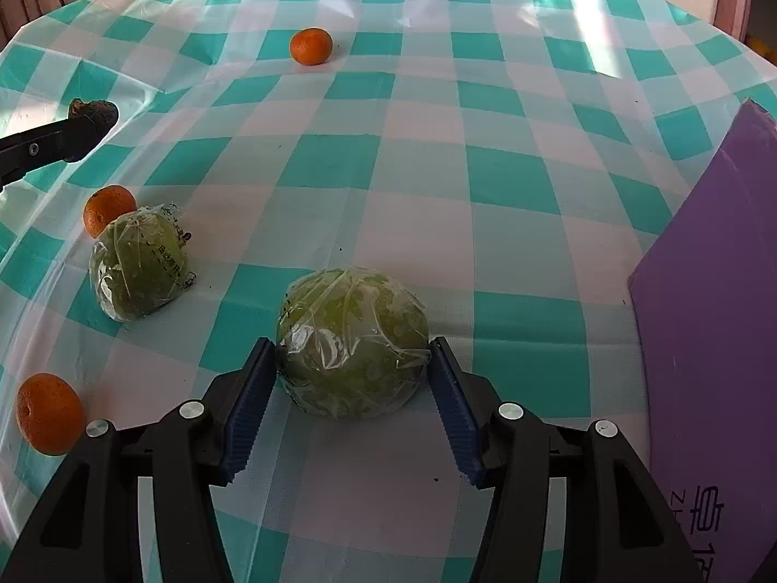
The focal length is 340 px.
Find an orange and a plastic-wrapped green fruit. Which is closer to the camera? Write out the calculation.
Orange: pixel (108, 209), depth ≈ 16.3 cm
Plastic-wrapped green fruit: pixel (353, 343), depth ≈ 9.7 cm
Depths: 9.7 < 16.3
Closer to the camera: plastic-wrapped green fruit
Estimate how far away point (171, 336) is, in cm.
13.9
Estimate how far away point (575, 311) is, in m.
0.131
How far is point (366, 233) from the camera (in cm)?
16.6
